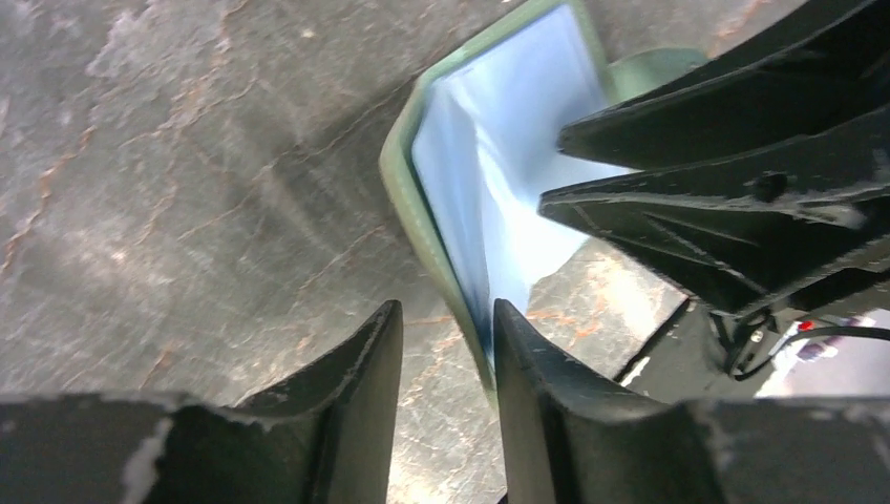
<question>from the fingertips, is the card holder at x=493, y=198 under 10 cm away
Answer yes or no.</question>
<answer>Yes.</answer>
